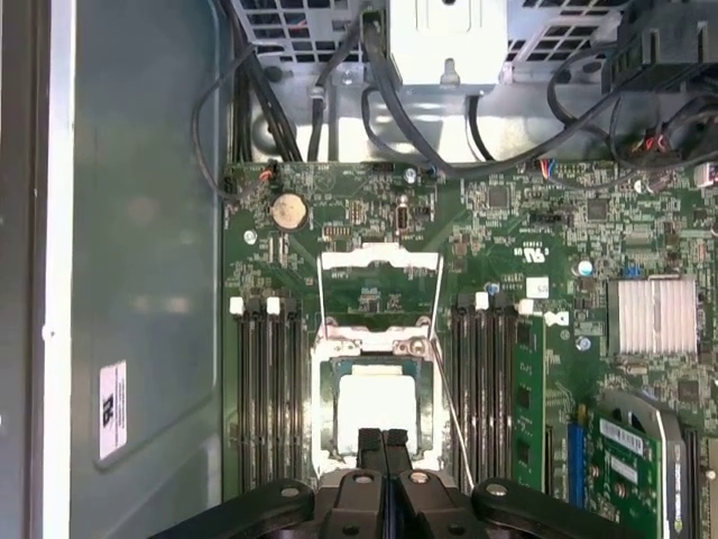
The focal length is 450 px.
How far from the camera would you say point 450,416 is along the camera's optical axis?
257 millimetres

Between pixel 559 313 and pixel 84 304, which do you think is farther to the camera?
pixel 559 313

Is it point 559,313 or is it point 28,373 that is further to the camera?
point 559,313

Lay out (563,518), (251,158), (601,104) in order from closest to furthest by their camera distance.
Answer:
(563,518) < (601,104) < (251,158)

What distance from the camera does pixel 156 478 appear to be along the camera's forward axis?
0.605 ft

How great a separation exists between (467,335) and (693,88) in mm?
163

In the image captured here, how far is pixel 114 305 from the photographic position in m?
0.15

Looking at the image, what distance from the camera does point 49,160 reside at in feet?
0.37

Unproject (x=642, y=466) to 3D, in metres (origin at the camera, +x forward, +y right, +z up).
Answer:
(0.197, 0.128, -0.086)

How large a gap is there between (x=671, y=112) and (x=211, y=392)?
0.30 metres

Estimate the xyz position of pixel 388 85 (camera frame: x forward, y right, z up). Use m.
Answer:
(0.194, 0.014, 0.082)

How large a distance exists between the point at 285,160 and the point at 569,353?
20.5 centimetres

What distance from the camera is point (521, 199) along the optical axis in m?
0.26

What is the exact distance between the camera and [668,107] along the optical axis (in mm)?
245

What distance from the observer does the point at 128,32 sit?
15.3 centimetres

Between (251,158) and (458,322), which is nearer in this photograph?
(458,322)

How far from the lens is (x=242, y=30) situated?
0.806 feet

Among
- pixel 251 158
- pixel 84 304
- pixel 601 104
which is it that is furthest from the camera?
pixel 251 158

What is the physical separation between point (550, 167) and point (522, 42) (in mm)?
73

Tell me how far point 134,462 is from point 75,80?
132 mm

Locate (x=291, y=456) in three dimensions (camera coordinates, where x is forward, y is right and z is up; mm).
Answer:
(258, -38, -106)

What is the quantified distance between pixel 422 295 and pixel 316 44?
0.508 feet

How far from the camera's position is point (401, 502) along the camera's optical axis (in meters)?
0.11
